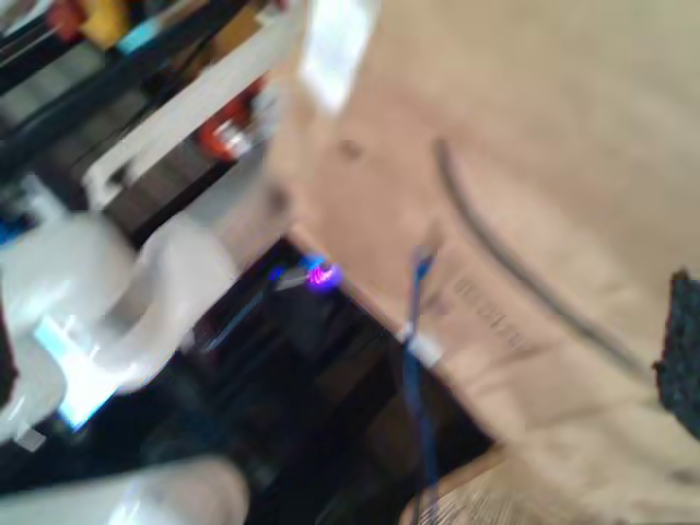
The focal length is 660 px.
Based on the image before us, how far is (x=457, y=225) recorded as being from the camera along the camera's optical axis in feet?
1.694

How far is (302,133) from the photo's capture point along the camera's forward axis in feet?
1.912

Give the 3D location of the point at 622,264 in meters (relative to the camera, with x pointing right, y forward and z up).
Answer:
(0.172, 0.418, 0.002)

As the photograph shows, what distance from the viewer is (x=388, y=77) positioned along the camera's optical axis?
0.447m

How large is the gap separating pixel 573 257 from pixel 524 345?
0.489 feet

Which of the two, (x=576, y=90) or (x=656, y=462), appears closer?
(x=576, y=90)

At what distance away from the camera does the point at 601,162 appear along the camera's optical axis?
37.0 centimetres

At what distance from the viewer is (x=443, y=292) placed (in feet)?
1.995

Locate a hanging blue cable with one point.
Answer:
[416,373]

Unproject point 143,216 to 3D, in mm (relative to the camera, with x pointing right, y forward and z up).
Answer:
(-823, 2704, 206)

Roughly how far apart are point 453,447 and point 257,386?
3.118 feet

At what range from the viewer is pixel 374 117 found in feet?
1.613

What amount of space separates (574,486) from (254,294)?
1573mm

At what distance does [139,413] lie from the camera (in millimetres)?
2456

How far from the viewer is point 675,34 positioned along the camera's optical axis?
0.286m

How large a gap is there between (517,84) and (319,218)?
0.331 metres

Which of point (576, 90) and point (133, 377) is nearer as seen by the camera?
point (576, 90)

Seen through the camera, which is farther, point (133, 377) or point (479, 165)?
point (133, 377)
